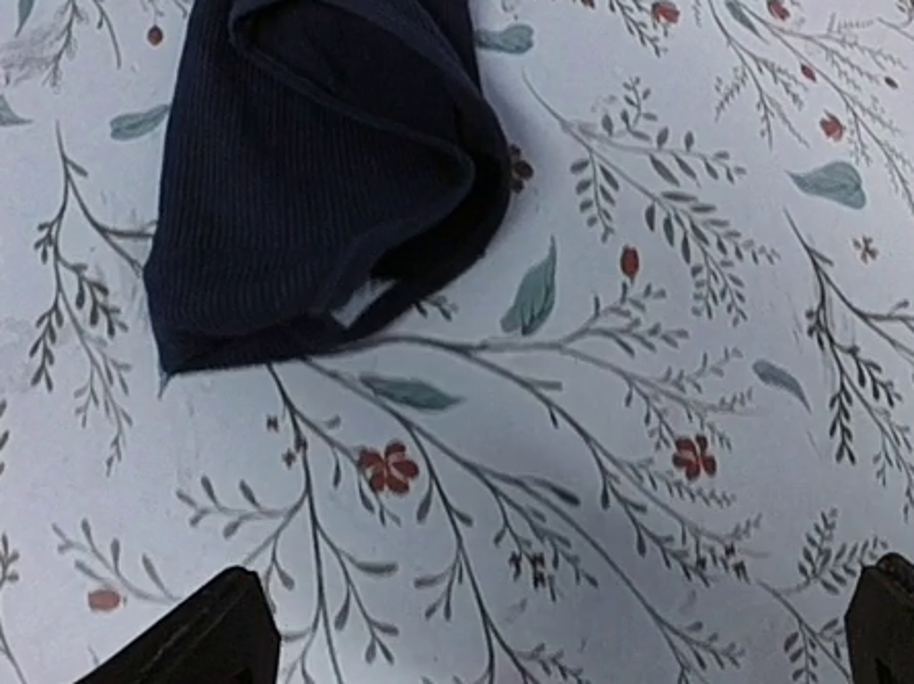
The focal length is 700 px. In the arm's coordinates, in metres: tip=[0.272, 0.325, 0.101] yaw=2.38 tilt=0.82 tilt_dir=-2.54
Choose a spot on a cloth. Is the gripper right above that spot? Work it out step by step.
Cloth: pixel (337, 155)
Spot straight below the gripper: (491, 563)
Offset right in the picture ~ -0.046 m
Offset up in the picture ~ 0.109 m
Picture right, in the arm's axes = (cos(yaw), sin(yaw)) = (cos(2.38), sin(2.38)) = (-0.724, 0.690)
Picture up, in the arm's axes = (-sin(yaw), cos(yaw)) = (-0.690, -0.724)
Move = offset right * picture right + offset up * picture up = -0.046 * (-0.724, 0.690) + 0.109 * (-0.690, -0.724) = (-0.042, -0.111) m
Target = tip + move = (0.272, 0.325) + (-0.042, -0.111) = (0.230, 0.214) m
Length of the move = sqrt((-0.042)**2 + (-0.111)**2) = 0.119 m
Lined up (within 0.02 m)? 0.119 >= 0.02, so no
